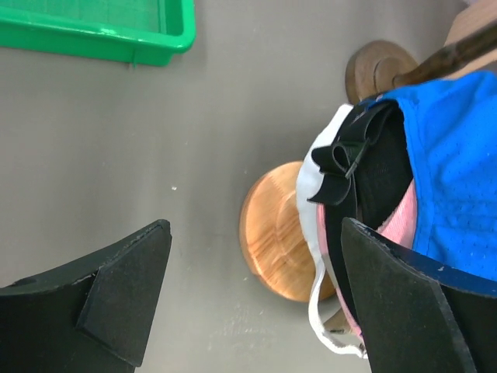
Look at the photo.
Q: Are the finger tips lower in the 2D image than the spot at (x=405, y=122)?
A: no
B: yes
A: B
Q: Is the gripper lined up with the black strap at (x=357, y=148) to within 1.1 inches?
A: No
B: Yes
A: A
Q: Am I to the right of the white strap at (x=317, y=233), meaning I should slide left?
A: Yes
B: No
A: B
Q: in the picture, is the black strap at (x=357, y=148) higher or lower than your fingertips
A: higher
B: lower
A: A
